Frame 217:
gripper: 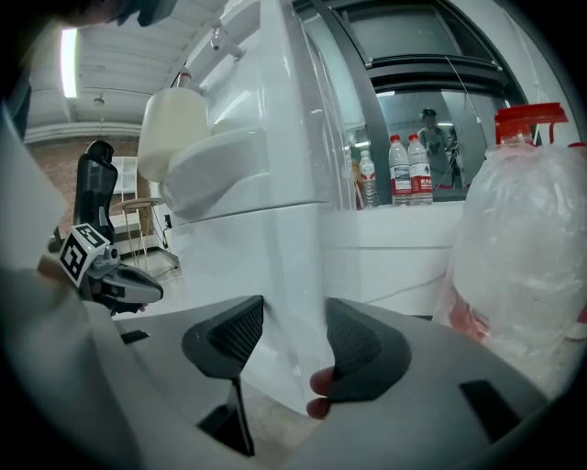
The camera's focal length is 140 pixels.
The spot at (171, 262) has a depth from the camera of 1285 mm.
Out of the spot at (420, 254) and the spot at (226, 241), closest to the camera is the spot at (226, 241).
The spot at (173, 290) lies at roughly 700 mm from the camera.
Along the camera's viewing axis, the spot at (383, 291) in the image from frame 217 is 316 mm out.
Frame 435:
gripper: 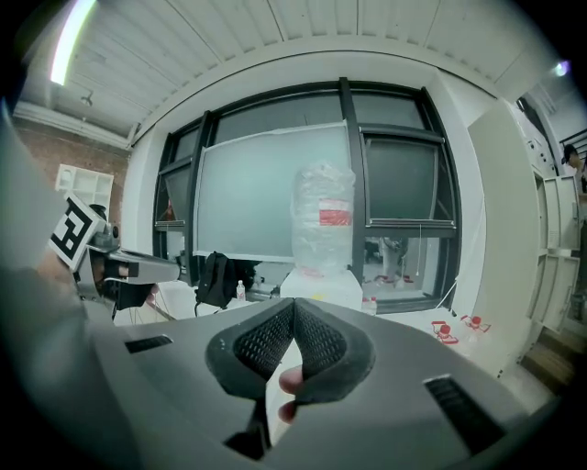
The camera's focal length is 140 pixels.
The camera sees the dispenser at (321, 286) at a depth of 478 mm.
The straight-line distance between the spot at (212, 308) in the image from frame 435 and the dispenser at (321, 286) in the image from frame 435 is 1047 mm.
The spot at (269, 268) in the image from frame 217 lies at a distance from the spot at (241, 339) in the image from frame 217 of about 55 mm.
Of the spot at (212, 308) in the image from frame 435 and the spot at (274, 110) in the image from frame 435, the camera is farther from the spot at (274, 110) in the image from frame 435.
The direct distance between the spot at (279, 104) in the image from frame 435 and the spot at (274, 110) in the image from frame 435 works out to 107 mm.
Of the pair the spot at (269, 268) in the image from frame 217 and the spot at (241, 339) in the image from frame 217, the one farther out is the spot at (269, 268) in the image from frame 217.
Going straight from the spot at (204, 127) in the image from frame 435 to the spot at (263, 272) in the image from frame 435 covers 1952 mm.
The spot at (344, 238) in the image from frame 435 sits 508 mm from the camera.
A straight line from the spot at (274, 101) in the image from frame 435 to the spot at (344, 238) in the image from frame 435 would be 1766 mm long.
